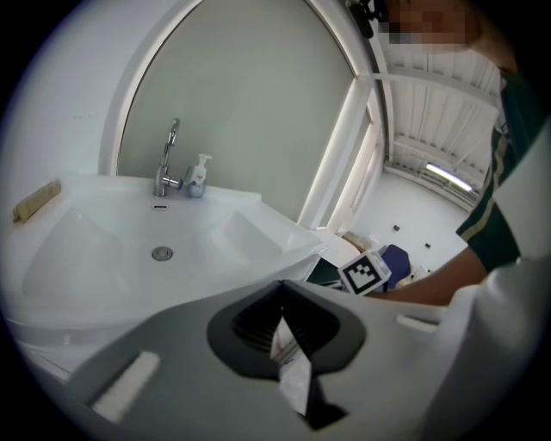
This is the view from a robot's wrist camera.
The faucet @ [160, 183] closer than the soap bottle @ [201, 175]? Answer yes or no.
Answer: Yes.
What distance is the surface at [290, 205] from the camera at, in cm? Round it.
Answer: Roughly 131 cm from the viewpoint.
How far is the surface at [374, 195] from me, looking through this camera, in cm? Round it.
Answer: Depth: 339 cm.
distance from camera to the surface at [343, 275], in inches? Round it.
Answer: About 8 in.
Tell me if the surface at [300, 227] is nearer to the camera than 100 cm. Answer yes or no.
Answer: Yes.
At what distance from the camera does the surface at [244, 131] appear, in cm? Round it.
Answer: About 64 cm from the camera.
